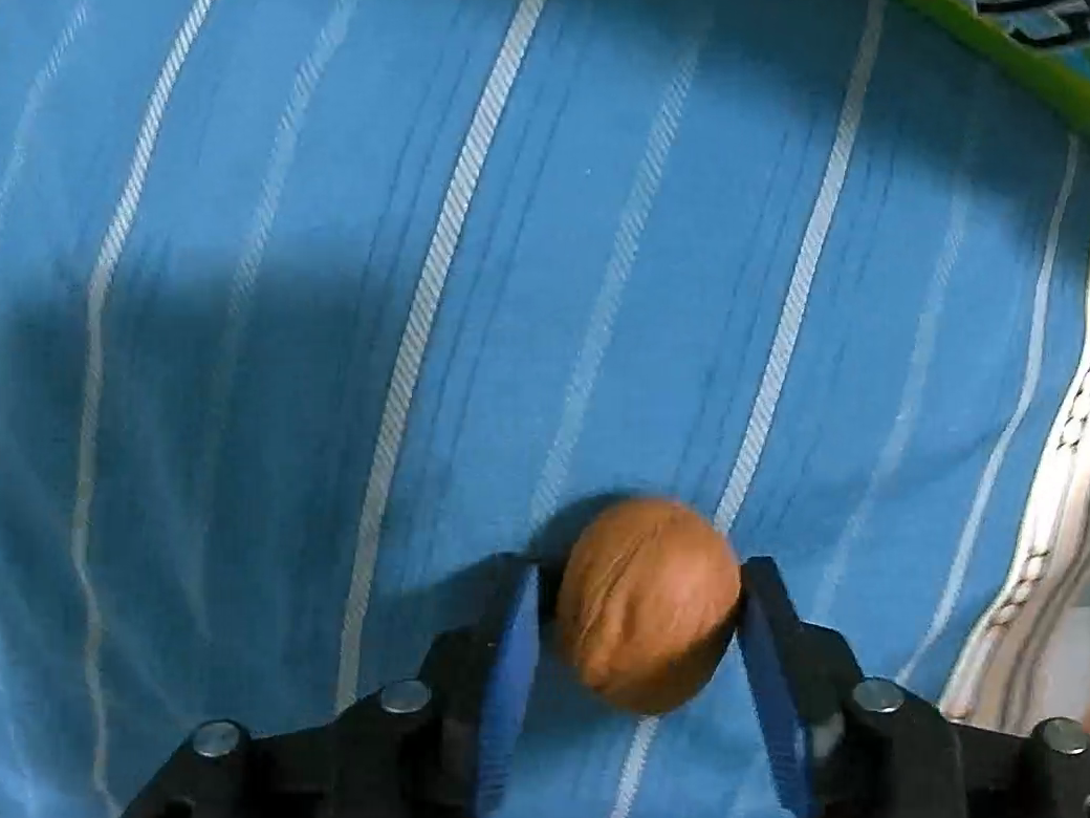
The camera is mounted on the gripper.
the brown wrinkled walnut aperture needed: 3.1 centimeters
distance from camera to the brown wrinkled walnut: 10.7 centimeters
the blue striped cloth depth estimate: 9.7 centimeters
